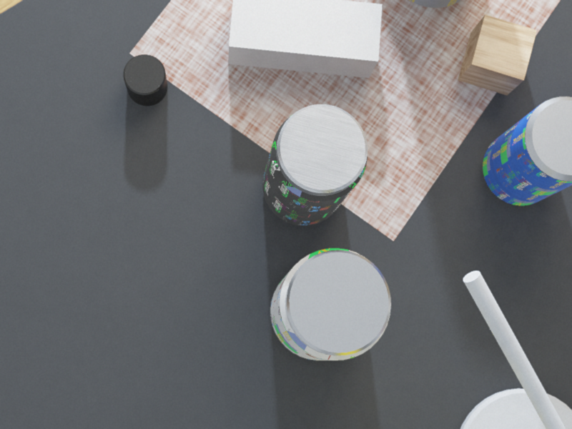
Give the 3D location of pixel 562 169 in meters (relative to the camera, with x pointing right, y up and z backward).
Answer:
(0.208, 0.034, -0.706)

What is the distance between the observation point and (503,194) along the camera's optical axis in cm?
80.6

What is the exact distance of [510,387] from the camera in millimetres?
801

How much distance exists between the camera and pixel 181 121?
814 mm

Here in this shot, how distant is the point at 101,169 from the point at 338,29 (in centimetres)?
23.4

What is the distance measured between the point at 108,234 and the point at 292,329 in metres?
0.211

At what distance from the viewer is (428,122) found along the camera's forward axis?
83.1cm

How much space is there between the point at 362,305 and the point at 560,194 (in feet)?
0.867

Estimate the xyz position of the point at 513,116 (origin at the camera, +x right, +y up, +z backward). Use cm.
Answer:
(20.2, 8.8, -83.8)

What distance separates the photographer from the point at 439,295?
0.808m

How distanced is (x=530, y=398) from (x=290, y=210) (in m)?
0.233

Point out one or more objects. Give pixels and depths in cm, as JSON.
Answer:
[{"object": "cylinder", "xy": [145, 79], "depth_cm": 77.9}, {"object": "can", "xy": [533, 155], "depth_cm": 70.9}]

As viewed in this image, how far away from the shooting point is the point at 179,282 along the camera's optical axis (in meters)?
0.793

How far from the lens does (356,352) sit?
25.99 inches

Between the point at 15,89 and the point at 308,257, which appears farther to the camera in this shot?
the point at 15,89

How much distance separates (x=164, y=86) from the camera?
2.597 feet

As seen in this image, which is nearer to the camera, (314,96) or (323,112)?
(323,112)
